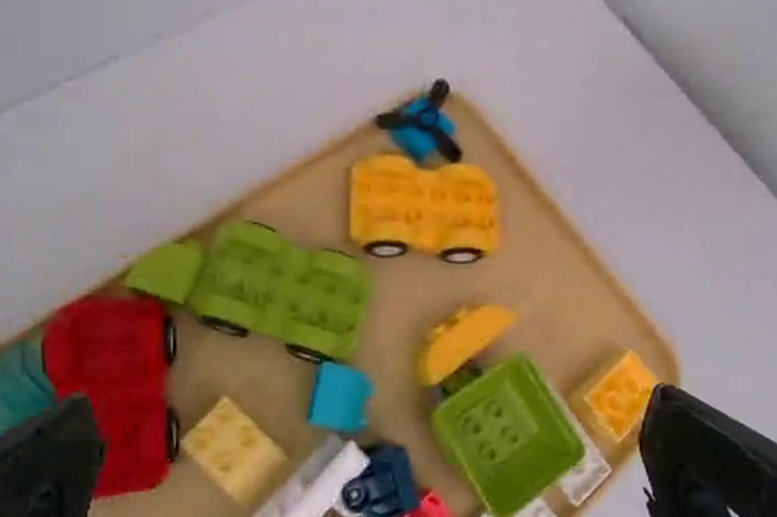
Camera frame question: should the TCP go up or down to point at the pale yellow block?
down

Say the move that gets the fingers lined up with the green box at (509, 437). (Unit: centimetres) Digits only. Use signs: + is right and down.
+7.9, +17.5

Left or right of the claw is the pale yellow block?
left

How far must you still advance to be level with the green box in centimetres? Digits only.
15.6

